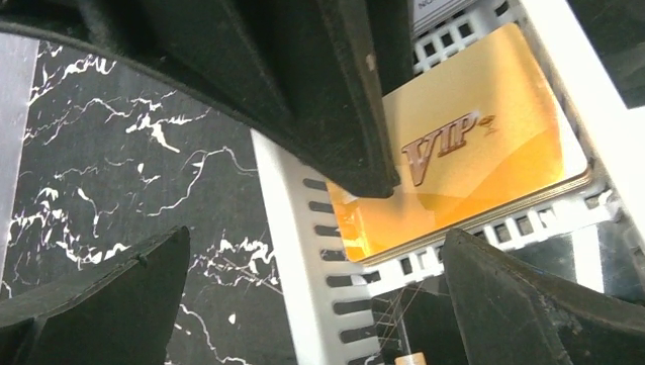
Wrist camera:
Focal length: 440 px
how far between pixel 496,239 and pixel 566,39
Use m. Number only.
0.065
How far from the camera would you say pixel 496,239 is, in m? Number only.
0.145
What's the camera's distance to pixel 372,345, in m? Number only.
0.154
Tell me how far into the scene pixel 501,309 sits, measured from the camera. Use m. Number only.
0.103
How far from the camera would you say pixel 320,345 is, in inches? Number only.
5.3
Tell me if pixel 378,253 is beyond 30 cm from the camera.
no
